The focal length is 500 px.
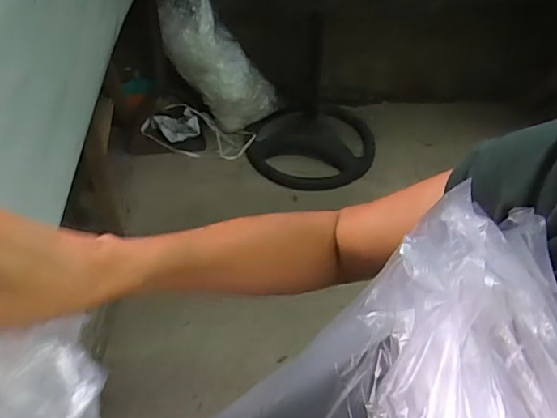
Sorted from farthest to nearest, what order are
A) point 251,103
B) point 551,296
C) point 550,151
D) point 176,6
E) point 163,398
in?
point 251,103
point 176,6
point 163,398
point 550,151
point 551,296

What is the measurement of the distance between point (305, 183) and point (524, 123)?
897mm

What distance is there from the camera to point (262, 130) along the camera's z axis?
1.68 metres

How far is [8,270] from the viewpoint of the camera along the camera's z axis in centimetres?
23.7

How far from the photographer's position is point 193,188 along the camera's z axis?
5.085ft

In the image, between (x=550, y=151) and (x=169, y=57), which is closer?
(x=550, y=151)

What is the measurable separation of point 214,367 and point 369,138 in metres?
0.96

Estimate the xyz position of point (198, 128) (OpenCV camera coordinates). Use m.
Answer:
(-0.264, -0.266, 1.660)

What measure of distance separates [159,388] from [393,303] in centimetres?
90.5

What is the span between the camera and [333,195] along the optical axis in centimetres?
158.8

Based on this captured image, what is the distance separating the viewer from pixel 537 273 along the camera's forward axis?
0.22m

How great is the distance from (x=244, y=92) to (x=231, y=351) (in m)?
0.87

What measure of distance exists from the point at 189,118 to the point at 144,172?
0.27 m

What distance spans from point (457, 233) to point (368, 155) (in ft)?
4.83

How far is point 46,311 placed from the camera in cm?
25.3

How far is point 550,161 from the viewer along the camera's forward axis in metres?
0.25

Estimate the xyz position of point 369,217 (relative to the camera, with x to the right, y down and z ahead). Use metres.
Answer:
(0.070, 0.007, 0.388)

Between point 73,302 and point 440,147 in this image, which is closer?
point 73,302

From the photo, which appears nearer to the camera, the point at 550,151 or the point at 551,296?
the point at 551,296

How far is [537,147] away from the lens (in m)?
0.26

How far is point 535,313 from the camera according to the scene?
20.4 cm

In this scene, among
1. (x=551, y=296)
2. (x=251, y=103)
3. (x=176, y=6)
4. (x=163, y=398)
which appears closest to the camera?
(x=551, y=296)

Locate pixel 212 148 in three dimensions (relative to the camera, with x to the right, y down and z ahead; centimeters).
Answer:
(-21.8, -19.9, 165.7)
